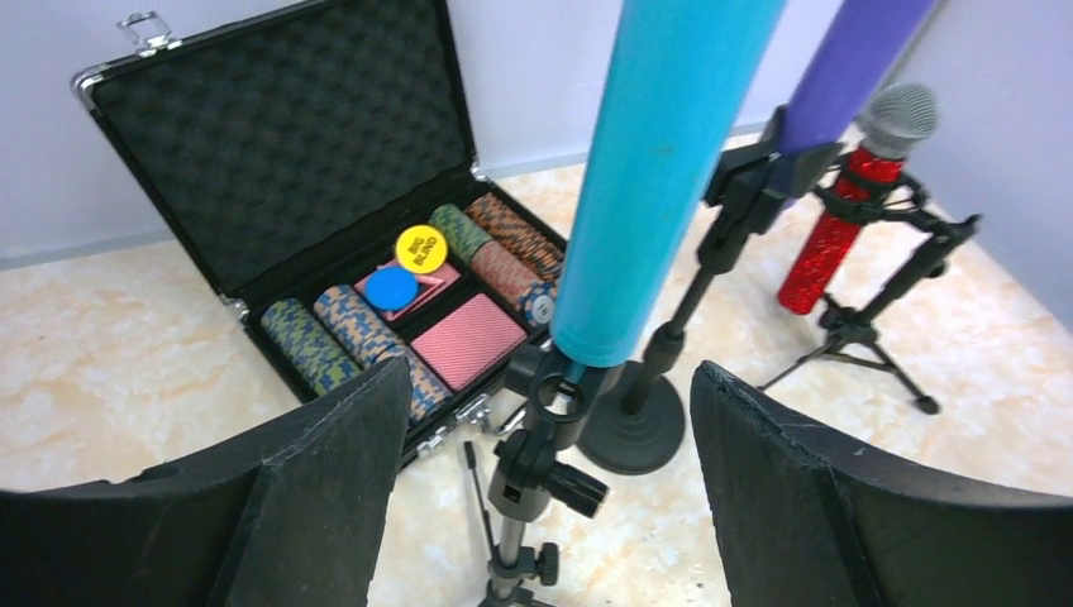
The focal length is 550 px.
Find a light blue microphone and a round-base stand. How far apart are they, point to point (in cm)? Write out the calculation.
Light blue microphone: pixel (691, 43), depth ≈ 11.0 cm
Round-base stand: pixel (628, 443), depth ≈ 47.6 cm
Difference across the image ≈ 17.9 cm
Depth difference = 47.6 - 11.0 = 36.6 cm
Total distance = √(difference across the image² + depth difference²) = √(17.9² + 36.6²) = 40.7 cm
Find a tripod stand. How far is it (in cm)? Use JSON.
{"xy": [847, 325], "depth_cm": 50.8}
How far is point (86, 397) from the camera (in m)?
0.467
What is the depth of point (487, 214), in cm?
58.3
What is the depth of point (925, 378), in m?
0.564
